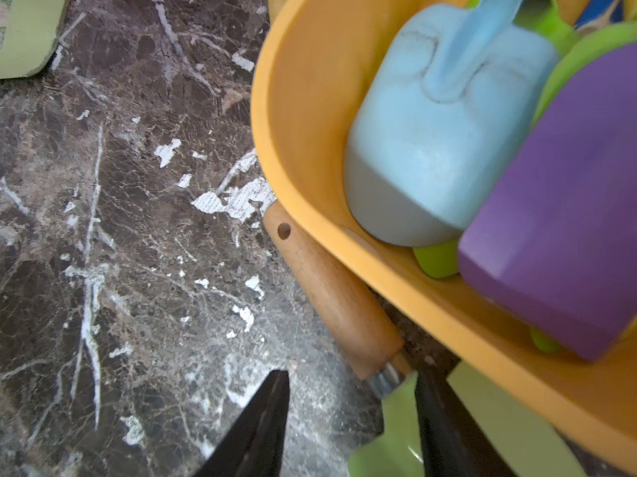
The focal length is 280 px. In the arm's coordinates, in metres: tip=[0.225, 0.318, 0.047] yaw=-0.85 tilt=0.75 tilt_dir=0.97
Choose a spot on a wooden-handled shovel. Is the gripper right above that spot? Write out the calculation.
Wooden-handled shovel: at (330, 294)
Spot straight below the gripper: (355, 378)
Offset right in the picture ≈ -0.009 m
Offset up in the picture ≈ 0.028 m
Picture right, in the arm's axes = (cos(yaw), sin(yaw)) = (cos(-0.85), sin(-0.85)) = (0.660, -0.751)
Picture up, in the arm's axes = (-sin(yaw), cos(yaw)) = (0.751, 0.660)
Move = offset right * picture right + offset up * picture up = -0.009 * (0.660, -0.751) + 0.028 * (0.751, 0.660) = (0.015, 0.025) m
New position = tip + move = (0.225, 0.318) + (0.015, 0.025) = (0.240, 0.343) m
Length of the move = sqrt(0.015^2 + 0.025^2) = 0.029 m
Lined up (within 0.02 m)? 0.029 >= 0.02, so no
